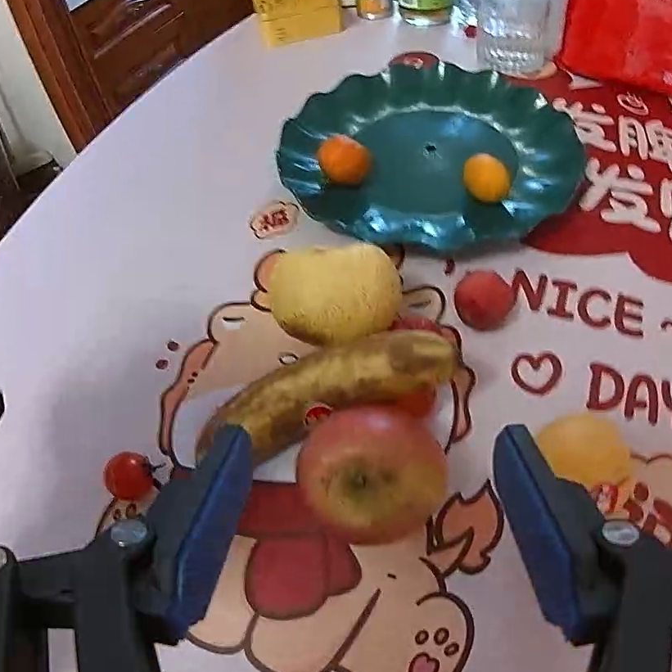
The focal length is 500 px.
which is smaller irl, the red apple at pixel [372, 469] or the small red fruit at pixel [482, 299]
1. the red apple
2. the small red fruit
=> 2.
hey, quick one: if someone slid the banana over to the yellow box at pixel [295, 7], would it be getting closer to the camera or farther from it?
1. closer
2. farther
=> 2.
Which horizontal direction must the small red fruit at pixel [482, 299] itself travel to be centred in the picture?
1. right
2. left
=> 2.
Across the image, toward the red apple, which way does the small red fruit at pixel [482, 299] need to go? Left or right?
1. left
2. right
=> 1.
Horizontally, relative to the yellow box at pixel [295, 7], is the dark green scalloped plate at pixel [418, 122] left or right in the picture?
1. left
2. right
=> 2.
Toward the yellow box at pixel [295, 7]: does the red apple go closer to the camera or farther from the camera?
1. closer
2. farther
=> 2.
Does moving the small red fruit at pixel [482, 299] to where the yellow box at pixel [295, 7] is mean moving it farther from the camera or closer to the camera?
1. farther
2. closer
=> 1.
